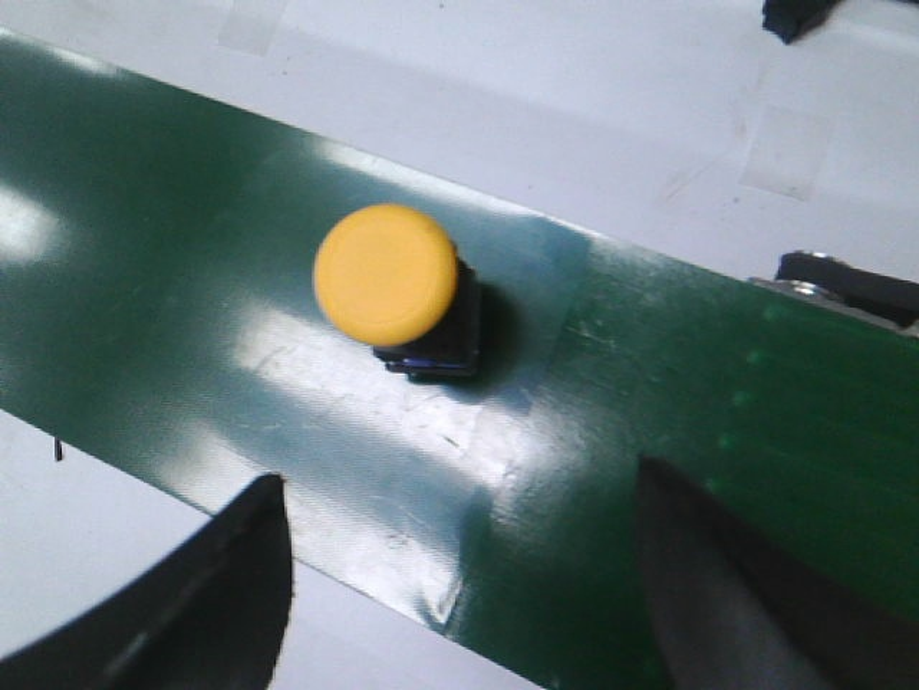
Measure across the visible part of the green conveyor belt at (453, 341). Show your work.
True size ~ 14.5 cm
Edge pixels: (368, 594), (501, 202)
Size in the image = sqrt((501 - 368)**2 + (594 - 202)**2) = 414 px
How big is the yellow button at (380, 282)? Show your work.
True size ~ 3.4 cm
Edge pixels: (354, 336), (417, 210)
Size in the image = sqrt((417 - 354)**2 + (336 - 210)**2) = 141 px
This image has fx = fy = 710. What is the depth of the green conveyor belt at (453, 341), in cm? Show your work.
Depth = focal length * true size / size in the image = 710 * 14.5 / 414 = 24.9 cm
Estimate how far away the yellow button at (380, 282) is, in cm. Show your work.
Depth = focal length * true size / size in the image = 710 * 3.4 / 141 = 17.1 cm
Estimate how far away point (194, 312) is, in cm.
27.3
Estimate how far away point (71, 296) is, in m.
0.285
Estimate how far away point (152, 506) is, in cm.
33.7
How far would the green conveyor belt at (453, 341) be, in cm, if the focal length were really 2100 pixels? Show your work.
Depth = focal length * true size / size in the image = 2100 * 14.5 / 414 = 73.6 cm
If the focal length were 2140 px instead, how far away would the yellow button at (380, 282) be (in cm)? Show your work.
Depth = focal length * true size / size in the image = 2140 * 3.4 / 141 = 51.6 cm
